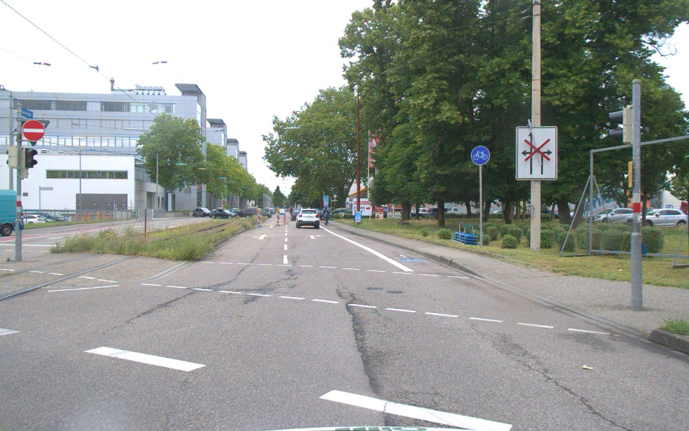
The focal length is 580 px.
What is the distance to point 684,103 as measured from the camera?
39351 mm

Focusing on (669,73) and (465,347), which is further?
(669,73)

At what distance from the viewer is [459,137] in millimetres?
38764

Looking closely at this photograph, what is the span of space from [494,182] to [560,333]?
33.1 metres

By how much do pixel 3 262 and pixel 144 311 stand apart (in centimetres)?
943

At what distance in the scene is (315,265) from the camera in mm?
14534

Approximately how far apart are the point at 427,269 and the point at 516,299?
4383 mm

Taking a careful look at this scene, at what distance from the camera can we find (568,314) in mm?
8542

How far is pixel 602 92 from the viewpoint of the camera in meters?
34.2

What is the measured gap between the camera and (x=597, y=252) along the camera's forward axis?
16988 millimetres

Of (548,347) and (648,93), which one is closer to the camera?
(548,347)

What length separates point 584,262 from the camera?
45.6ft

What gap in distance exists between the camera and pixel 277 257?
17.0 meters

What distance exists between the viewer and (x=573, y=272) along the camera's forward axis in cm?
1204

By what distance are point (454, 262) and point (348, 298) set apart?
7.08 metres

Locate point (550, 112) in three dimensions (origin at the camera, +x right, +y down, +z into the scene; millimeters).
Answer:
(12761, -6045, 36892)

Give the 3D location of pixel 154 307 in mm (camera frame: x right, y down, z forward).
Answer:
(-2875, 1344, 8533)

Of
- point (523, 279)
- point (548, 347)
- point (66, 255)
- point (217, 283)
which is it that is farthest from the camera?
point (66, 255)

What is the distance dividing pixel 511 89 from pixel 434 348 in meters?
30.7

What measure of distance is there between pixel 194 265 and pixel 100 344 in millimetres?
8957

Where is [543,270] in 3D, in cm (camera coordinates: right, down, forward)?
(446, 130, 1336)

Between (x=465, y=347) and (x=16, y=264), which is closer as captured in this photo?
(x=465, y=347)

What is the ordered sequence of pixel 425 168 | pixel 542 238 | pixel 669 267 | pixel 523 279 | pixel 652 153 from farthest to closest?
1. pixel 652 153
2. pixel 425 168
3. pixel 542 238
4. pixel 669 267
5. pixel 523 279
